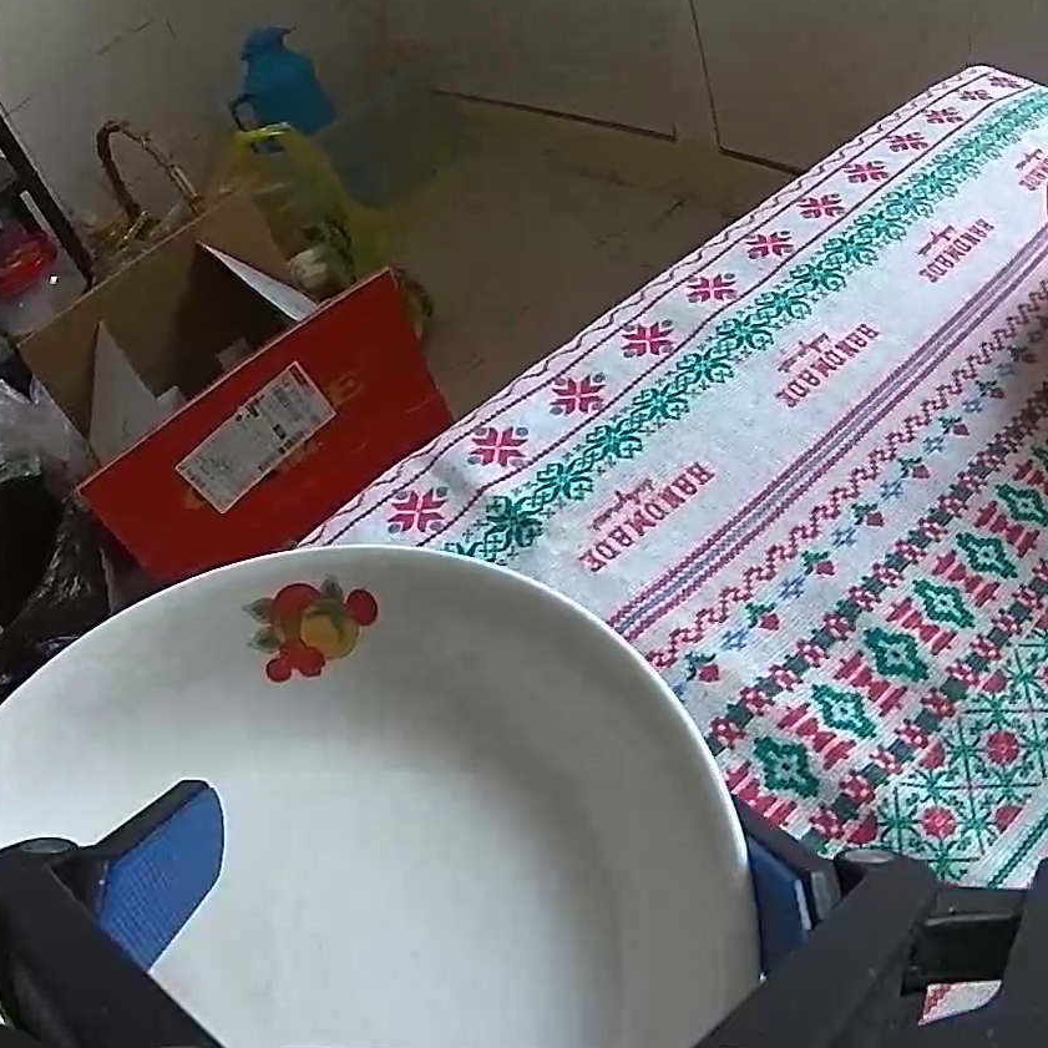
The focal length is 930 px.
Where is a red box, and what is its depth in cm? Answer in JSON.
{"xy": [175, 309], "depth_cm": 93.3}
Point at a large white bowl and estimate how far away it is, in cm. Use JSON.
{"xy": [486, 844], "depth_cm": 15.3}
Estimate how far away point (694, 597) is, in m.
0.204
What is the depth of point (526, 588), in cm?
15.5
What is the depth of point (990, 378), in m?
0.213
